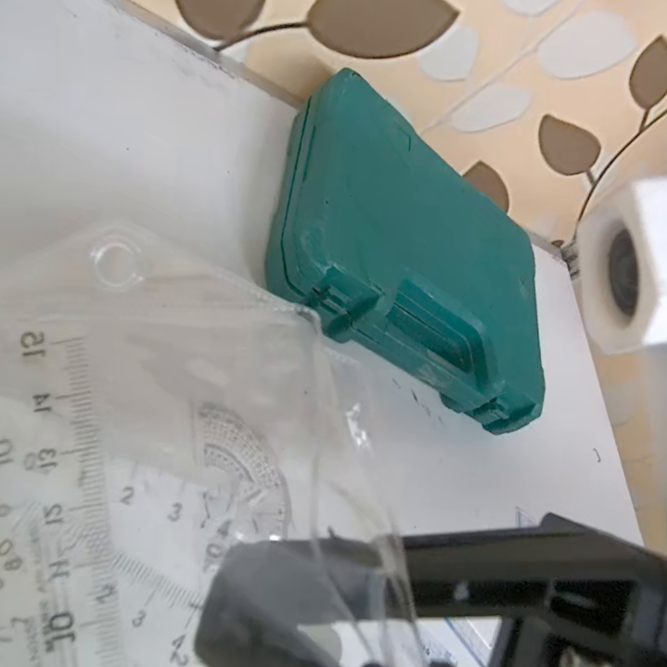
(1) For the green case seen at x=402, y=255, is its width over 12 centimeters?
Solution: Yep.
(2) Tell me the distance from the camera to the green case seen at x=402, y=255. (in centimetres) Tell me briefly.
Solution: 42.4 centimeters.
